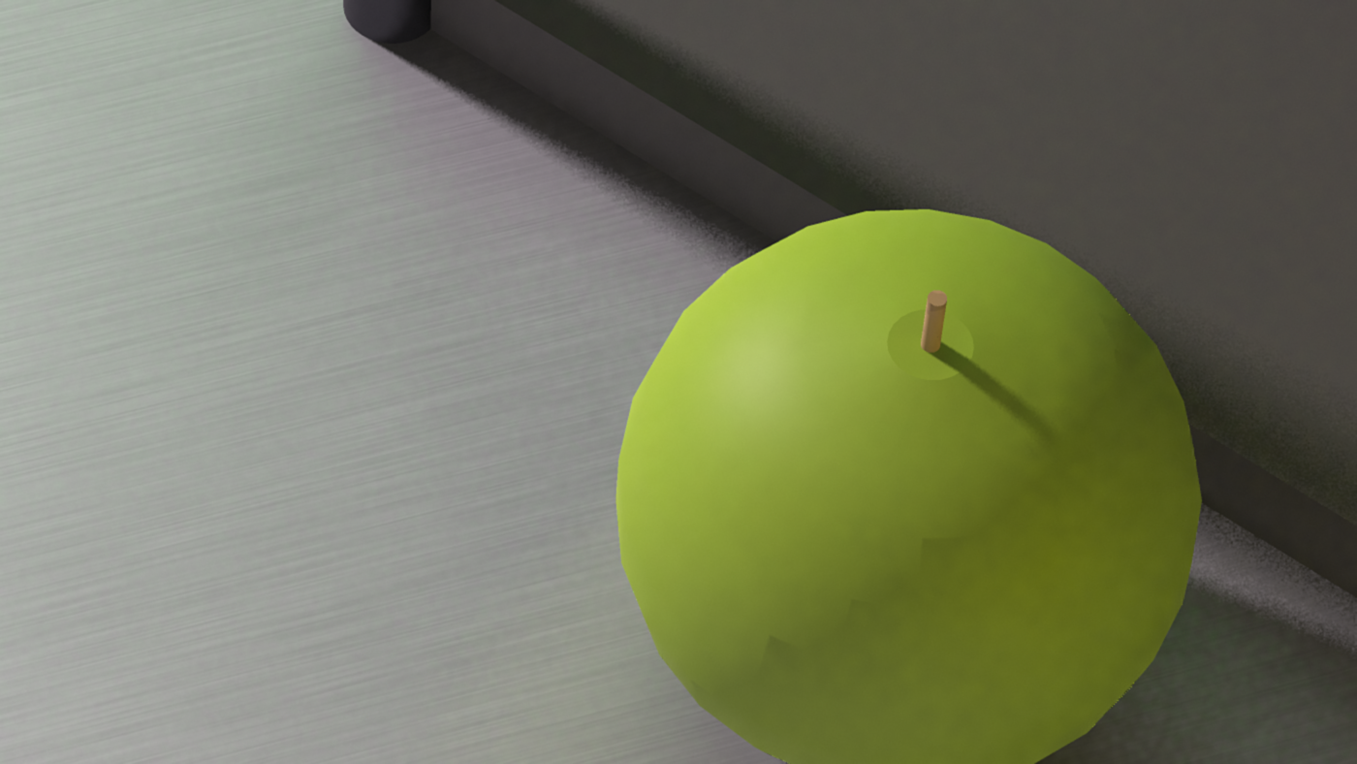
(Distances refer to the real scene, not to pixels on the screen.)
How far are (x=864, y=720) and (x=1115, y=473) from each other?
0.149 feet

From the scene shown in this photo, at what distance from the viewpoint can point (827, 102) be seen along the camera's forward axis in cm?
82.5

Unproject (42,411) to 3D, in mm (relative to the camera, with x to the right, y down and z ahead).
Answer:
(-90, 4, 806)

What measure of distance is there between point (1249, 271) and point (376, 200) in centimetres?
12.7

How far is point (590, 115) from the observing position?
838 millimetres

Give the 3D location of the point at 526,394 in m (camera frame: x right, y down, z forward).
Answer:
(-0.022, 0.002, 0.812)

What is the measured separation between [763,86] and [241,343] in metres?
0.084

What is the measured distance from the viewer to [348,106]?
84.0 centimetres

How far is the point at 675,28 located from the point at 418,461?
0.077m

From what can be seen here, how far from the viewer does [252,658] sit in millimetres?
785

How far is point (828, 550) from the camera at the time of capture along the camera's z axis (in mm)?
726

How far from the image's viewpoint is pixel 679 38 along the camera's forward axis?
83.1cm

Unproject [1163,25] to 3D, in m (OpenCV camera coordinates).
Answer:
(0.071, -0.052, 0.837)

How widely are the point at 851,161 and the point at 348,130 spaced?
7.6 centimetres

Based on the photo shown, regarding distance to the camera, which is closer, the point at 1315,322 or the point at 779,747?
the point at 779,747

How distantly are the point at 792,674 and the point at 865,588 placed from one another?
1.7cm

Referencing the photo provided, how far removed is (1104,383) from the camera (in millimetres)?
738

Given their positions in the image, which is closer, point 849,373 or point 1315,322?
point 849,373

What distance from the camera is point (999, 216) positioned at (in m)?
0.815

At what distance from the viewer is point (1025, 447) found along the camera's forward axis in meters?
0.728

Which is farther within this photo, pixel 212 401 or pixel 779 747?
pixel 212 401
